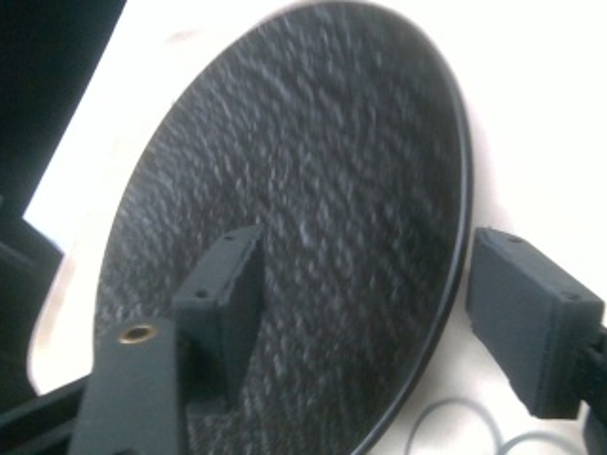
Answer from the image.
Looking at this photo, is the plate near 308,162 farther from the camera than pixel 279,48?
no

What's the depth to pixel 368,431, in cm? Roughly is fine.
That's 11 cm.

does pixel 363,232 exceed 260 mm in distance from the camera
no

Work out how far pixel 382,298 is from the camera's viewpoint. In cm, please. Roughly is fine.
It's 12 cm away.

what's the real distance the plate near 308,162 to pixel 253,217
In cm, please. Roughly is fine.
Best guess: 3 cm.

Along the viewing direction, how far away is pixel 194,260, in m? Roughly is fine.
That's 0.19 m.

